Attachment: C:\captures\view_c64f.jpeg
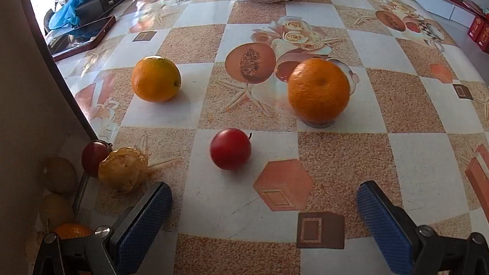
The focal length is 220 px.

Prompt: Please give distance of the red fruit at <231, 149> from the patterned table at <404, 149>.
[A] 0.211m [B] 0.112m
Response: B

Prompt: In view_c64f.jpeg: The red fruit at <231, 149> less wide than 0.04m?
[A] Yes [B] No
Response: A

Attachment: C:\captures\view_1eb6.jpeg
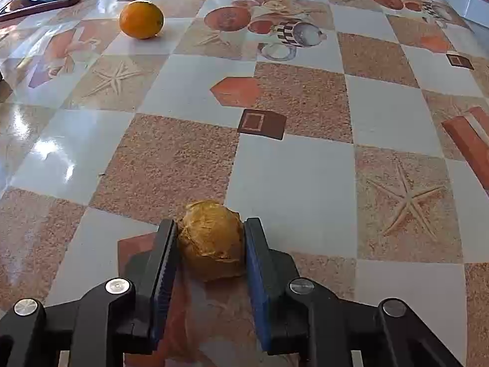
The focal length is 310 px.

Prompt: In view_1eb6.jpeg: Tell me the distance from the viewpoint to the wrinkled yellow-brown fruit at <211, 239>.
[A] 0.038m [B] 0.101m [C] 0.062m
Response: B

